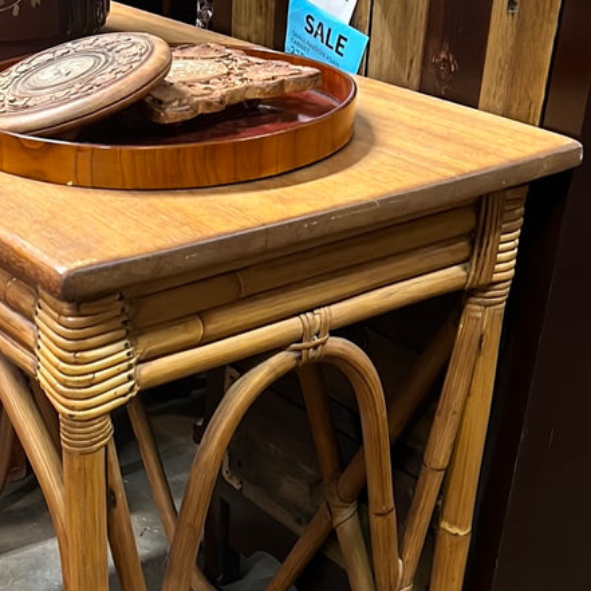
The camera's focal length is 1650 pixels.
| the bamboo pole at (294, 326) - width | 0.03 m |
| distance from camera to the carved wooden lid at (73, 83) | 1.53 m |
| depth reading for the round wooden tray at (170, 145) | 1.46 m |
